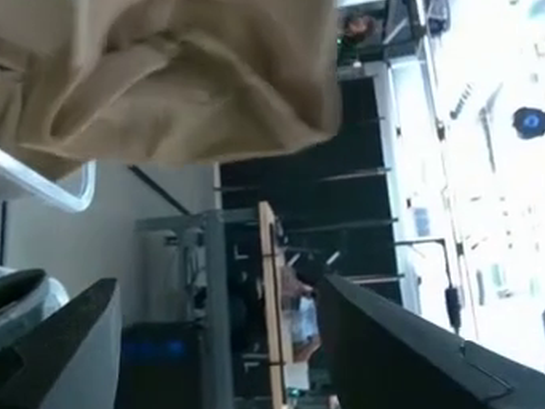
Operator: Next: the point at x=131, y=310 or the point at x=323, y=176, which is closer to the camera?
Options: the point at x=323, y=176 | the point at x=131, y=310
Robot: the point at x=131, y=310
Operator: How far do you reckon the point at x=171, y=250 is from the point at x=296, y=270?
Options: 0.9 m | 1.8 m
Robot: 0.9 m
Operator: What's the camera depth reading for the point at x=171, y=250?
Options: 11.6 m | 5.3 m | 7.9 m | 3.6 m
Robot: 3.6 m
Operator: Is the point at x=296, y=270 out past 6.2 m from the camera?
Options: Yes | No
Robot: No
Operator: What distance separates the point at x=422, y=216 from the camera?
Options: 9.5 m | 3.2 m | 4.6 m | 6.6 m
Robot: 4.6 m
